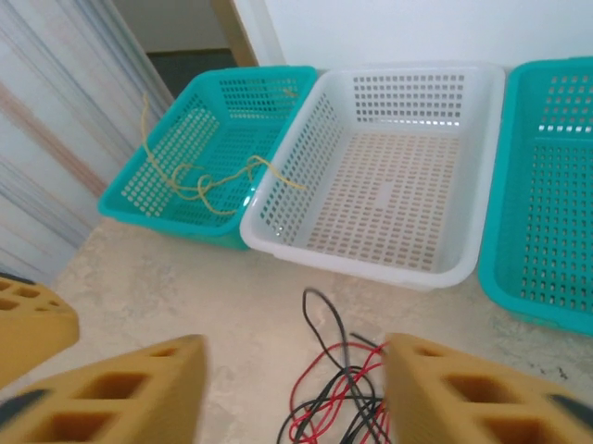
point column 402, row 95 to point column 358, row 289 depth separation (cm) ... 9.8
lens-to-point column 532, row 43 distance (cm) ... 50.9
more distant: point column 41, row 125 or point column 67, row 364 ... point column 41, row 125
deeper object, point column 232, row 62 vs point column 299, row 79 ... point column 232, row 62
d(point column 232, row 62, point column 402, row 95) (cm) ... 234.0
